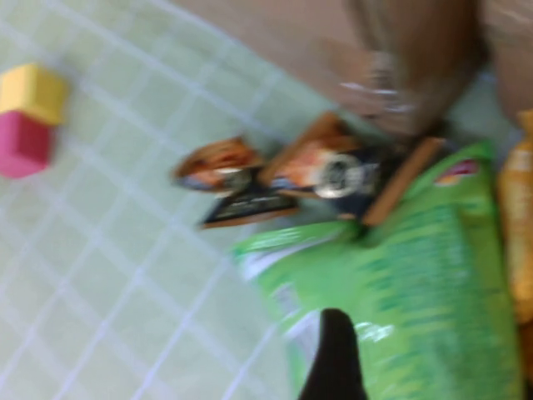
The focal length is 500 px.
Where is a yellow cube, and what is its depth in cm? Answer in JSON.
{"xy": [32, 91], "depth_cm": 37.4}
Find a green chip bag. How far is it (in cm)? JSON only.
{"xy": [419, 285], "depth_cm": 19.7}
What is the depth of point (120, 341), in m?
0.320
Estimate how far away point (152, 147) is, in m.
0.352
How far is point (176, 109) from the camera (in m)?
0.353
